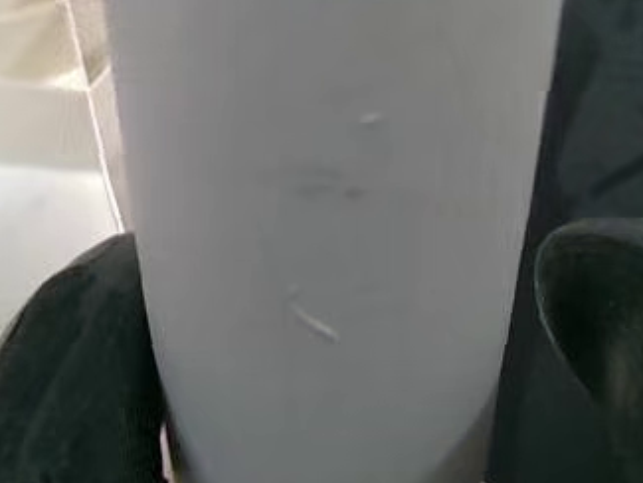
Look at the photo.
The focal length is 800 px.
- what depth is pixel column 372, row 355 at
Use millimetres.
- 68 mm
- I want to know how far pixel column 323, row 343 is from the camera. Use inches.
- 2.7 in
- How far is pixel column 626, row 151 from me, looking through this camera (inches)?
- 13.1 in
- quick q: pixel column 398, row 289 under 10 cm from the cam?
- yes
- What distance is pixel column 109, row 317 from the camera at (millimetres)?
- 72 mm
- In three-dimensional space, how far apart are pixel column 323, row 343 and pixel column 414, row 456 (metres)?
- 0.016 m
